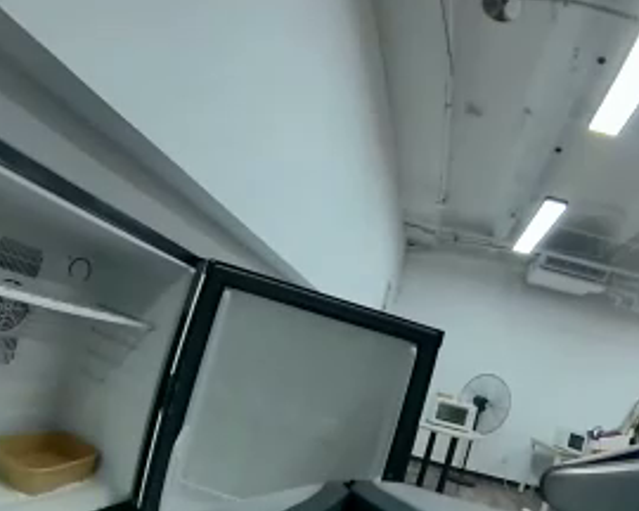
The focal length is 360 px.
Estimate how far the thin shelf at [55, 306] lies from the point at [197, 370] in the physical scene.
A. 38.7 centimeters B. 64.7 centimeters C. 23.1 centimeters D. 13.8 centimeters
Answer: C. 23.1 centimeters
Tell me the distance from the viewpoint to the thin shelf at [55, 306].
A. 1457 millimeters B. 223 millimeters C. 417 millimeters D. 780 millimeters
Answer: C. 417 millimeters
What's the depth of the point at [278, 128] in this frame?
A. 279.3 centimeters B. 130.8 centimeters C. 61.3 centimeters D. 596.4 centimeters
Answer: B. 130.8 centimeters
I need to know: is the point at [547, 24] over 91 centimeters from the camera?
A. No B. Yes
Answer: B. Yes
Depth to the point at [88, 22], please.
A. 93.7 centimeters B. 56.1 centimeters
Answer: B. 56.1 centimeters
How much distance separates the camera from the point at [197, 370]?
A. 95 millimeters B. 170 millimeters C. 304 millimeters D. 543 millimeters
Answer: D. 543 millimeters
